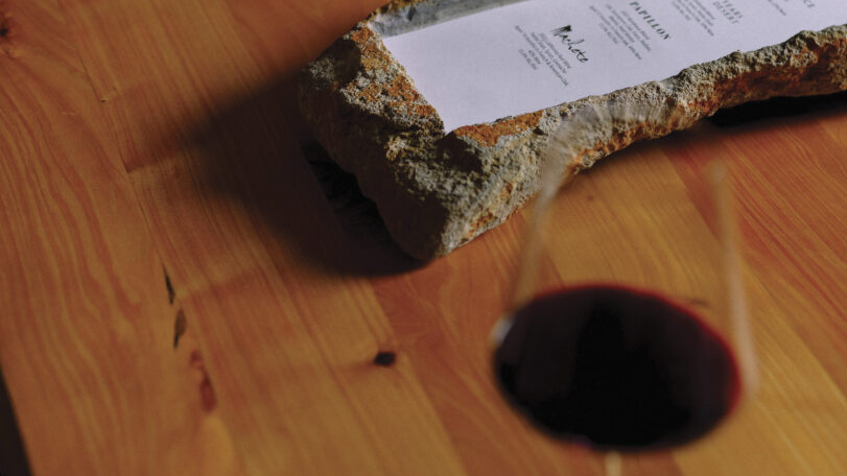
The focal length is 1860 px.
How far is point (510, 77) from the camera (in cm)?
89.1
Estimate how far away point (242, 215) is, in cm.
86.1
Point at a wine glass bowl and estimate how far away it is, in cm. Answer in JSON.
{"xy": [627, 303], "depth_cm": 68.7}
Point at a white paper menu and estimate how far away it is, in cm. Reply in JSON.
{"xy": [652, 21], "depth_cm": 92.6}
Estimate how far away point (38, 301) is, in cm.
81.7
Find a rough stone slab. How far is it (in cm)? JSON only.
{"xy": [510, 148], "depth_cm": 85.0}
